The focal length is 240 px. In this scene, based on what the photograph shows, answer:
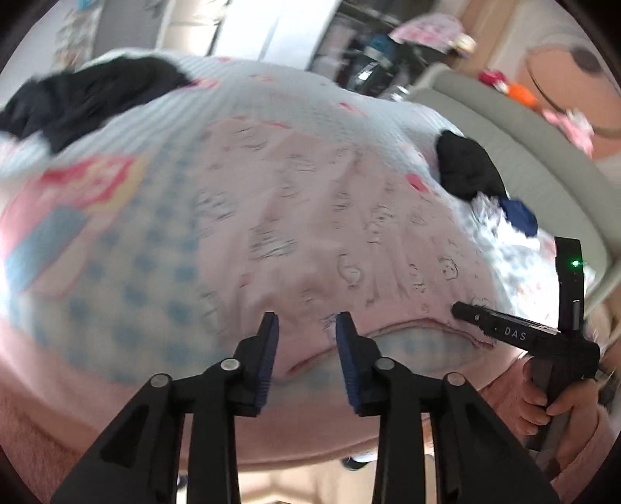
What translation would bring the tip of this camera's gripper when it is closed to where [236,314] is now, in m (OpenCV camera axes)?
(-0.043, 0.001, 0.013)

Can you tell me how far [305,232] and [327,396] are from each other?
0.439 ft

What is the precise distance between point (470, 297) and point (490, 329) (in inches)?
3.38

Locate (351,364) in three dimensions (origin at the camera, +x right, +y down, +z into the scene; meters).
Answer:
(0.017, 0.040, 0.082)

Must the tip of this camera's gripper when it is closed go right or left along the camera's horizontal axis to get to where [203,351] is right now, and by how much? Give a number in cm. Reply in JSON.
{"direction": "left", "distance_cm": 5.8}

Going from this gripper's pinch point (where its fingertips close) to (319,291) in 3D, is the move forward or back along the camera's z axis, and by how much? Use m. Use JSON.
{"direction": "forward", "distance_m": 0.046}

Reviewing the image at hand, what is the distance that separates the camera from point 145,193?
16.9 centimetres

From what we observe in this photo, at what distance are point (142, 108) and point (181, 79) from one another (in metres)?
0.205

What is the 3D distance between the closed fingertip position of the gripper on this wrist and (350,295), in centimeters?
6.7

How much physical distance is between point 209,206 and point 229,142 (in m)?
0.133

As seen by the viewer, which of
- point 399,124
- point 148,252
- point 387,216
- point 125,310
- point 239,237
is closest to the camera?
point 125,310

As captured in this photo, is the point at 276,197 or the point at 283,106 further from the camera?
the point at 283,106

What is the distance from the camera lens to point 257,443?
104mm

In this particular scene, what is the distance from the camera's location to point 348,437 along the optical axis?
0.400 feet

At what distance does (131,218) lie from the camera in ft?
0.481

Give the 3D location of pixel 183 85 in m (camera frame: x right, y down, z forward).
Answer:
(-0.308, -0.435, 0.432)

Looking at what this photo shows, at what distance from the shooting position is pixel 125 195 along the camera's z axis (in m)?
0.155

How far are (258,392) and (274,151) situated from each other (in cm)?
28.3

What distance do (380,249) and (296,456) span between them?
19.8cm

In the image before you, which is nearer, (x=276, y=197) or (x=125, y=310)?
(x=125, y=310)

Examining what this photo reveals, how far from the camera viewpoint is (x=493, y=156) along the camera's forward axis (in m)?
0.715

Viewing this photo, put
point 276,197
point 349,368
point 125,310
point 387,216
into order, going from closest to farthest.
1. point 349,368
2. point 125,310
3. point 276,197
4. point 387,216

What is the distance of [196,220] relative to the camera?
17.8 centimetres

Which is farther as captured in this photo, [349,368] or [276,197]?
[276,197]

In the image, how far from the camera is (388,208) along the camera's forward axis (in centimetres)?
29.3

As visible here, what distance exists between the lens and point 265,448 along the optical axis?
104 mm

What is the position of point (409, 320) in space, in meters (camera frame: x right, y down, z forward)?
(0.094, 0.057, 0.196)
